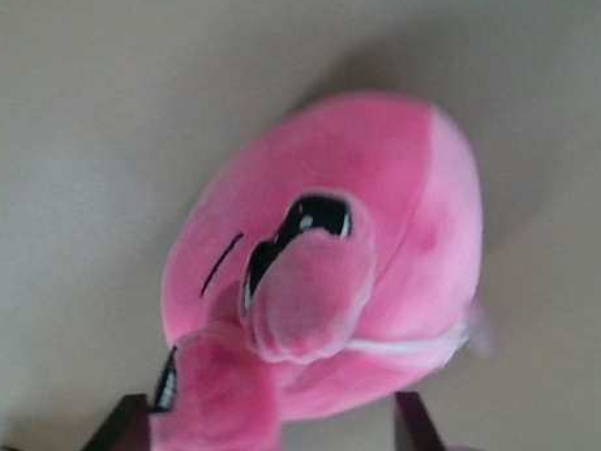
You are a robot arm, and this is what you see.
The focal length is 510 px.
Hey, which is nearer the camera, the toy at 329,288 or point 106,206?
toy at 329,288
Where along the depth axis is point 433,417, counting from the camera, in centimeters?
40.6
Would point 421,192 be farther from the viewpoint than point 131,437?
Yep
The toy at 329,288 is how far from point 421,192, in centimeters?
6.6
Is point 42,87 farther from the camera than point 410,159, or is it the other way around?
point 42,87
